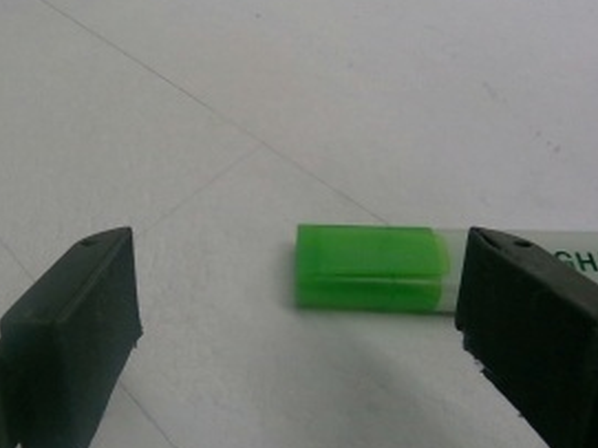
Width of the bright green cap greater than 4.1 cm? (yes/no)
no
